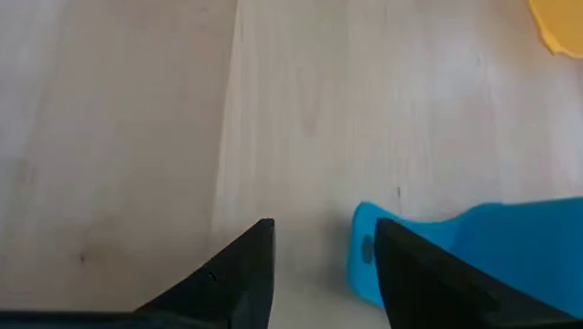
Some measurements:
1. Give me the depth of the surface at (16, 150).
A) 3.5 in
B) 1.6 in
A
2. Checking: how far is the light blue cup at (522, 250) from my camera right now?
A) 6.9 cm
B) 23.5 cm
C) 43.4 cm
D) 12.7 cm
D
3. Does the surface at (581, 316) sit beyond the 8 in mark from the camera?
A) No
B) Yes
A
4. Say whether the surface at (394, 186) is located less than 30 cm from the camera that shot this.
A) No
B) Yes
B
